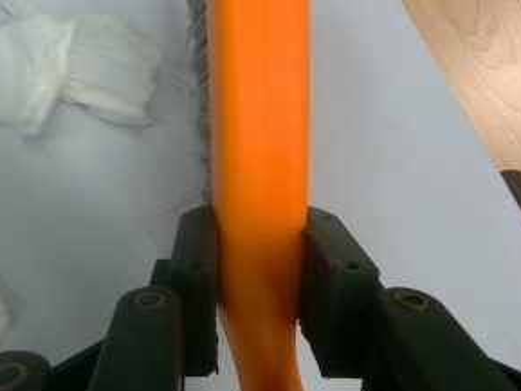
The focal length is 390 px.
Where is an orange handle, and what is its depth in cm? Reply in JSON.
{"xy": [256, 27], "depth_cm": 8.3}
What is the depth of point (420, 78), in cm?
19.9
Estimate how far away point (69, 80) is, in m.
0.16
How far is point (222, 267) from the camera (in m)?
0.10
